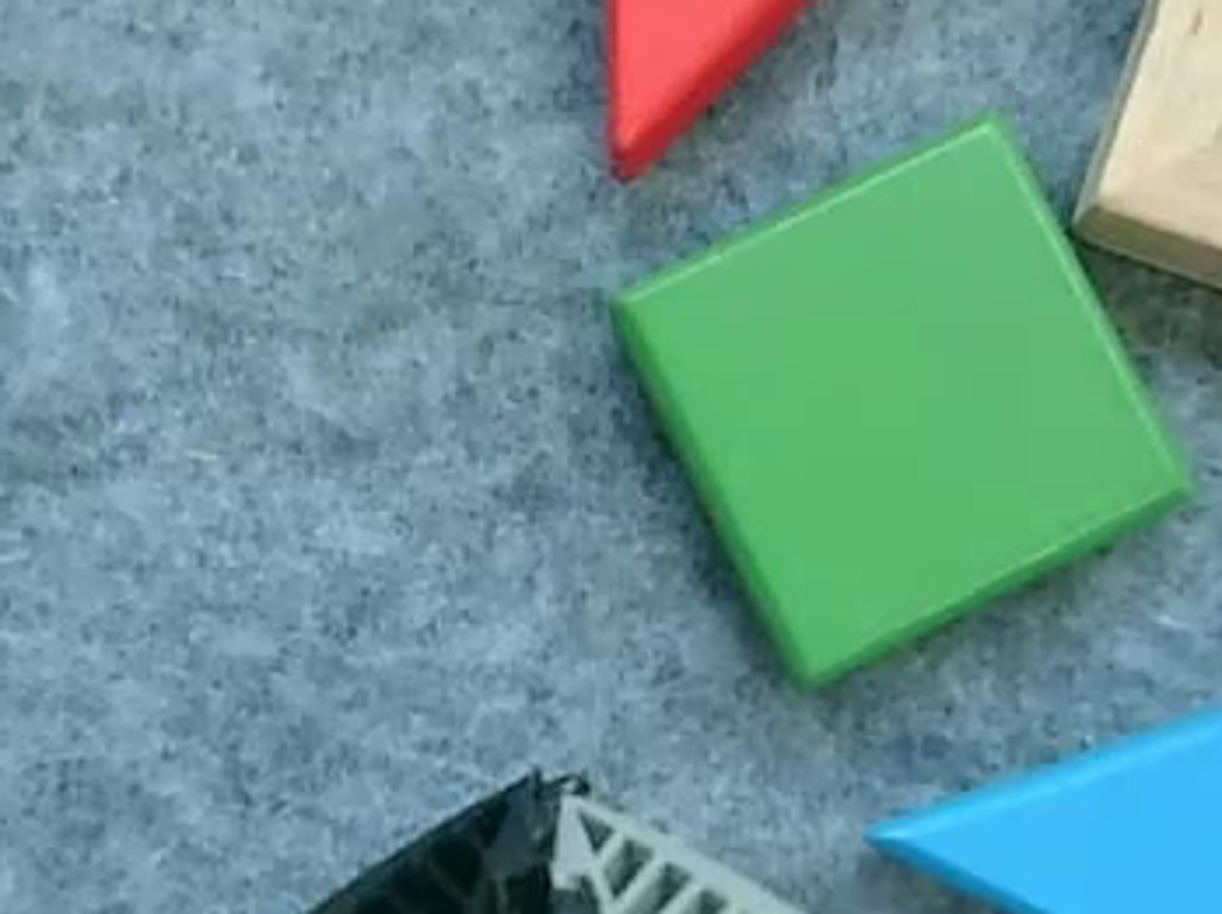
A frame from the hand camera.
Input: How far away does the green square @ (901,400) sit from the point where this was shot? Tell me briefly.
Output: It's 125 millimetres away.
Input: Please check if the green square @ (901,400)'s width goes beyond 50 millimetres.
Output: No.
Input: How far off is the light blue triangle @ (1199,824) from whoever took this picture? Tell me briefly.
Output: The light blue triangle @ (1199,824) sits about 123 millimetres away.
